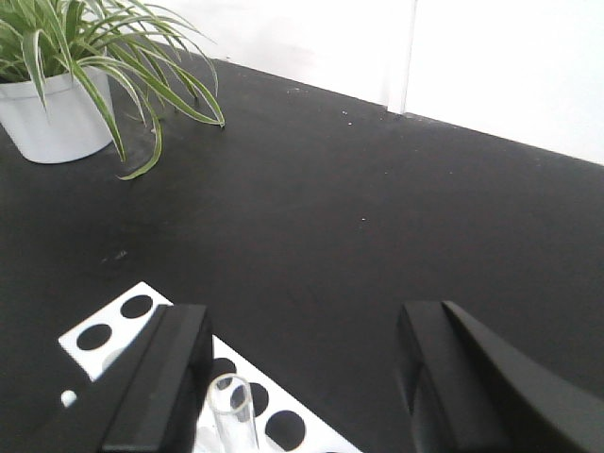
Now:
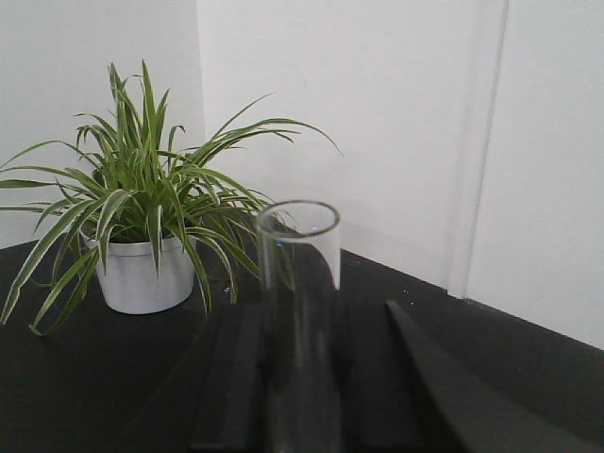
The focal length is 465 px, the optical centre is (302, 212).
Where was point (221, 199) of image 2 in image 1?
[121, 21]
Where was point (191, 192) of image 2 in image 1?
[84, 17]
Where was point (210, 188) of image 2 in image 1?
[103, 6]
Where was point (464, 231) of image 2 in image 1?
[402, 38]
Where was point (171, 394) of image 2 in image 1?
on the gripper
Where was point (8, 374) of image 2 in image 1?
out of view
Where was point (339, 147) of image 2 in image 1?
out of view
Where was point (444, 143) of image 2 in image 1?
out of view
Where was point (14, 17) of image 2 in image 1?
out of view
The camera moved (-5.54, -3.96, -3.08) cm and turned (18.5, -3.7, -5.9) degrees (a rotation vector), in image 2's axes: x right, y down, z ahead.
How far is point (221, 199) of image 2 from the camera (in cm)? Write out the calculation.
Same point in image 1: (121, 21)
Lens distortion: small
With the camera's turn undone = (121, 21) rotated by (-18.5, 3.7, 5.9) degrees = (178, 169)
Disparity in x = 178 - 221 = -43 px
Pixels from centre = 178 - 302 = -124 px
Depth = (focal length × move right - pixels from centre × move ahead) / disparity = (465 × (-5.54) - (-124) × (-3.08)) / (-43) = (-2576.1 - 381.92) / (-43) = -2958.02 / (-43) = 68.8 cm
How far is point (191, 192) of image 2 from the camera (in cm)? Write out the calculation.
Same point in image 1: (84, 17)
Lens distortion: small
With the camera's turn undone = (84, 17) rotated by (-18.5, 3.7, 5.9) degrees = (147, 163)
Disparity in x = 147 - 191 = -44 px
Pixels from centre = 147 - 302 = -155 px
Depth = (focal length × move right - pixels from centre × move ahead) / disparity = (465 × (-5.54) - (-155) × (-3.08)) / (-44) = (-2576.1 - 477.4) / (-44) = -3053.5 / (-44) = 69.4 cm
